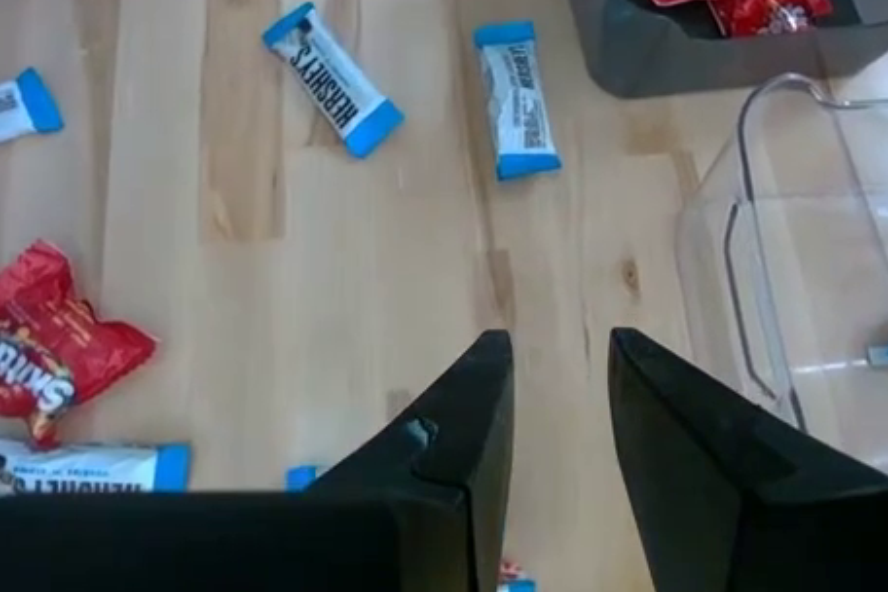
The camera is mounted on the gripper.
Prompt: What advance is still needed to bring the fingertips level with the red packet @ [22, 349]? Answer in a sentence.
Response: I'd say 14.7 cm.

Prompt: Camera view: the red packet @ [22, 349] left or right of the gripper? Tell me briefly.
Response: Left, no doubt.

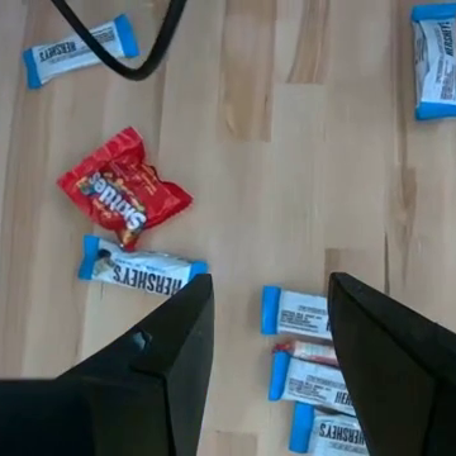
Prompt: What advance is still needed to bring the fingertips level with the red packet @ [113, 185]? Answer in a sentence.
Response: I'd say 20.1 cm.

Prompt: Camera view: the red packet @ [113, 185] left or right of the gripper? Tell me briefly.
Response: Left, no doubt.

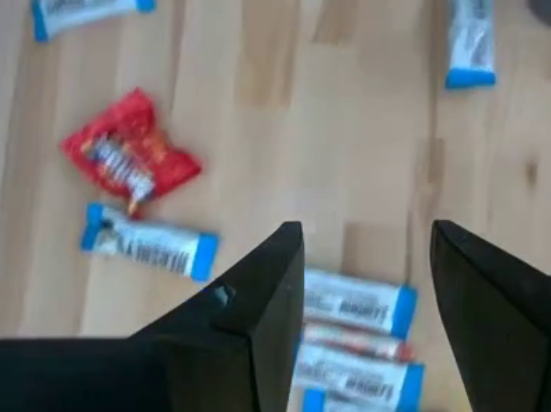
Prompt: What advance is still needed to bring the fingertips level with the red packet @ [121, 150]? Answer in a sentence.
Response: I'd say 20.3 cm.

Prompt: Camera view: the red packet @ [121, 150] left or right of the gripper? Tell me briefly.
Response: Left, no doubt.

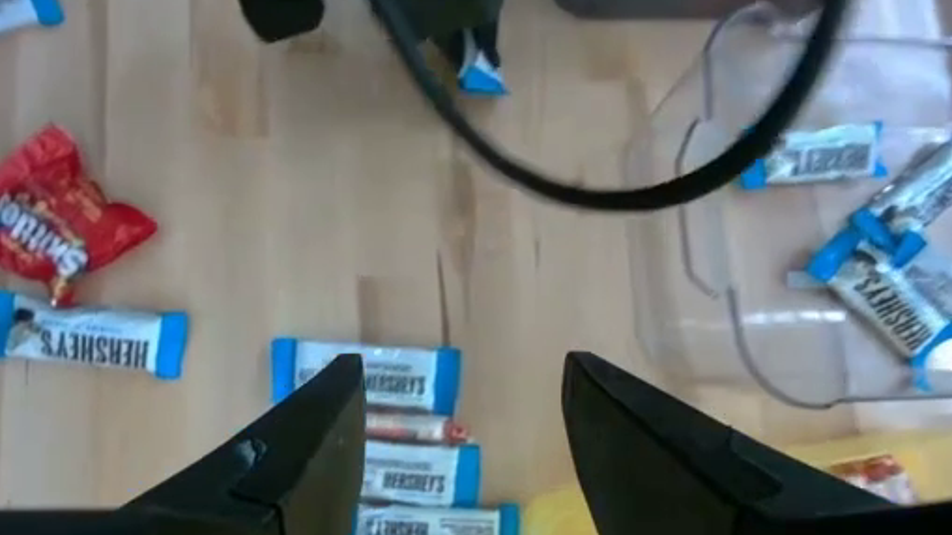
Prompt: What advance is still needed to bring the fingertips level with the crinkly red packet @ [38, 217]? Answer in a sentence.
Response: I'd say 19.4 cm.

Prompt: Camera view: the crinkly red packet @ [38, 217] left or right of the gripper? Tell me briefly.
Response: Left, no doubt.

